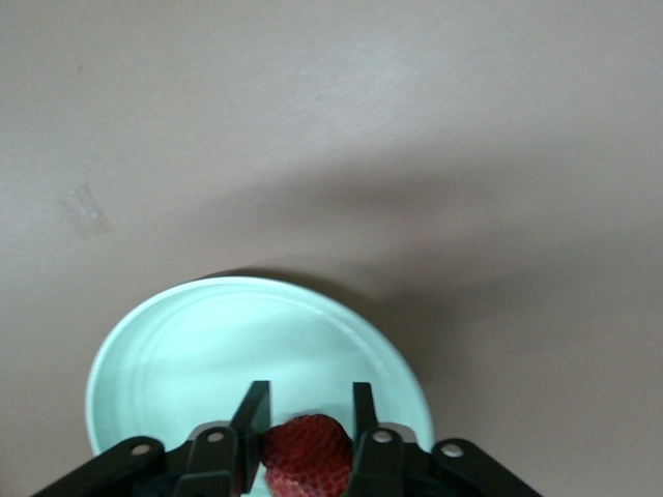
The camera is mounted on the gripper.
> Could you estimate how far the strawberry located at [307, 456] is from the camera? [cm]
13.4
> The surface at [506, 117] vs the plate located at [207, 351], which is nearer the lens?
surface at [506, 117]
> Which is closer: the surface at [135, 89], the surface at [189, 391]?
surface at [135, 89]
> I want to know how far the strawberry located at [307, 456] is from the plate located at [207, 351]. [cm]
12.3
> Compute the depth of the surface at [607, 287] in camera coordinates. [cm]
21.2
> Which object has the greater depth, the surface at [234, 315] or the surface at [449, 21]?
surface at [234, 315]
